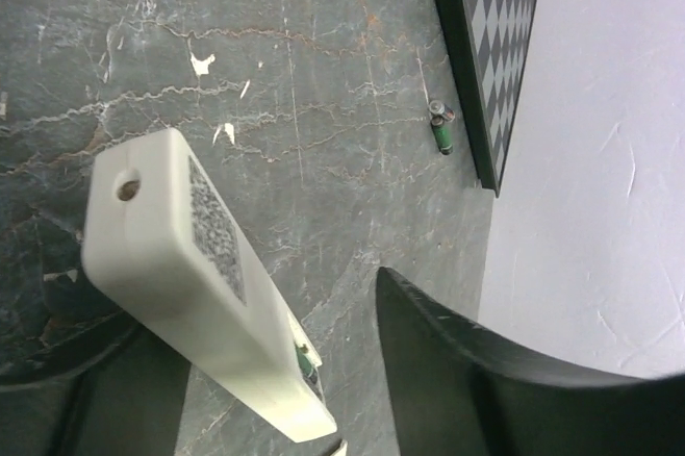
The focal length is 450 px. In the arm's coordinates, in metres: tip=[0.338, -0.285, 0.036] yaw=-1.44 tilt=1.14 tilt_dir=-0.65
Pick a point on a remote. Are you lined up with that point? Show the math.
Remote: at (187, 275)
Going straight down, the gripper lands at: (220, 267)
Gap right in the image ~ -0.064 m
Gap up in the image ~ 0.021 m
Image right, in the arm's axes = (cos(yaw), sin(yaw)) = (cos(-1.44), sin(-1.44)) = (0.130, -0.991)
Image up, in the arm's axes = (-sin(yaw), cos(yaw)) = (0.991, 0.130)
Move = gap right * image right + gap up * image up = -0.064 * (0.130, -0.991) + 0.021 * (0.991, 0.130) = (0.012, 0.066) m
Goal = tip + move = (0.338, -0.285) + (0.012, 0.066) = (0.350, -0.219) m
Distance to move = sqrt(0.012**2 + 0.066**2) = 0.067 m
Lined up (within 0.02 m)? 0.067 >= 0.02, so no
